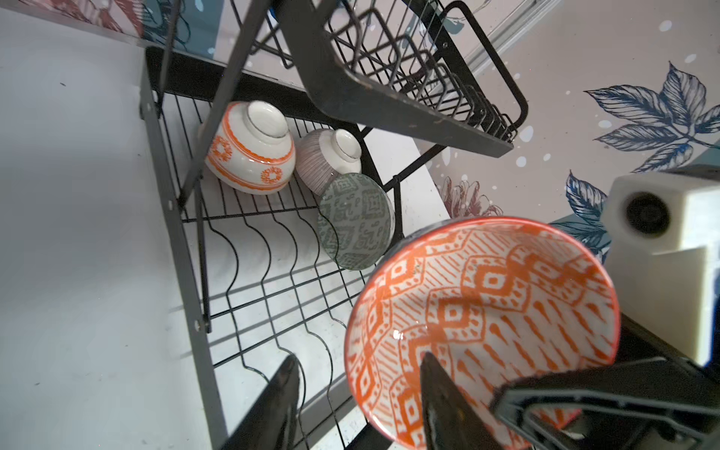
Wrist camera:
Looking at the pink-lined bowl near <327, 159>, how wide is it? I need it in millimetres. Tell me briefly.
My estimate is 96mm.
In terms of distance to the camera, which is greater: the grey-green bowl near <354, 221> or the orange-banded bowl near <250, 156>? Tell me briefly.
The grey-green bowl is deeper.
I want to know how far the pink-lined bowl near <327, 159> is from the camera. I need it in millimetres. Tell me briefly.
It's roughly 344mm from the lens.
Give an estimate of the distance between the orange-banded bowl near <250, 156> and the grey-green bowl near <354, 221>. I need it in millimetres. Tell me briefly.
About 144mm, straight-line.
